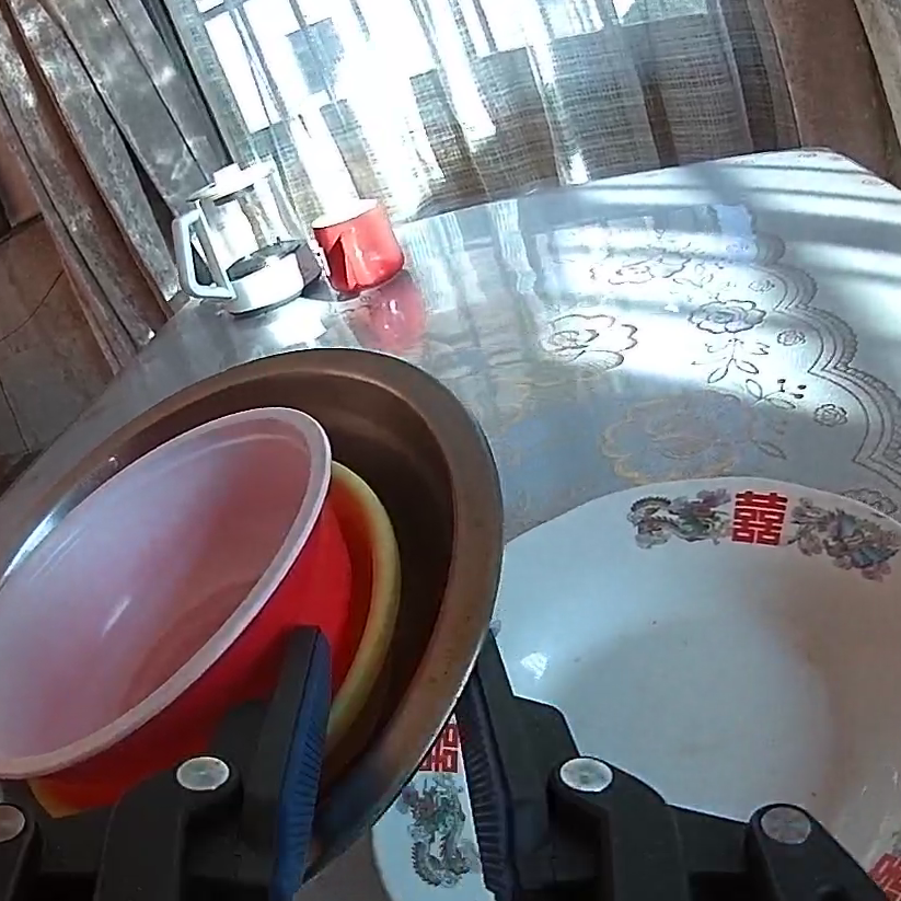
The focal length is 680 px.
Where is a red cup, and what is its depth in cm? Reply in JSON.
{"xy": [361, 251], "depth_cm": 69.6}
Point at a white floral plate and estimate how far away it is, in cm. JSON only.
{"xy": [739, 640], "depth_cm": 22.2}
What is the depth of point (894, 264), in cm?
41.2
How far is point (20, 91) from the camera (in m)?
1.07
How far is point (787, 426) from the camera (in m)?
0.32
